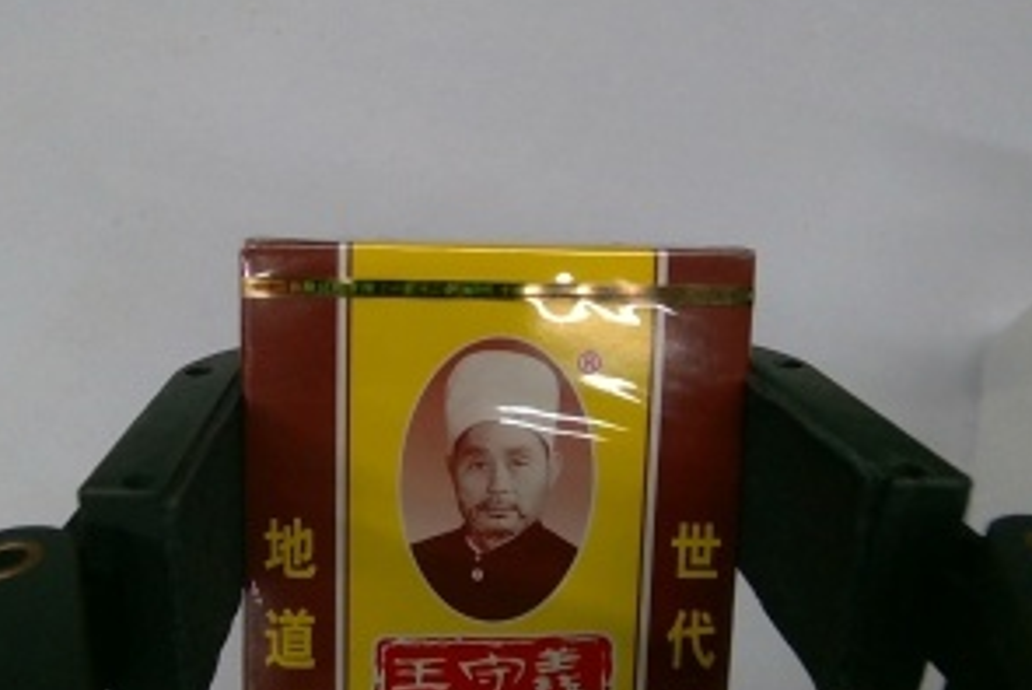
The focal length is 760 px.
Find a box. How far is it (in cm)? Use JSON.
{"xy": [491, 387], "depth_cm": 8.4}
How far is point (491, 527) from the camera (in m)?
0.09
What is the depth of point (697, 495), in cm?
8.6
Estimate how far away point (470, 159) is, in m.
0.23
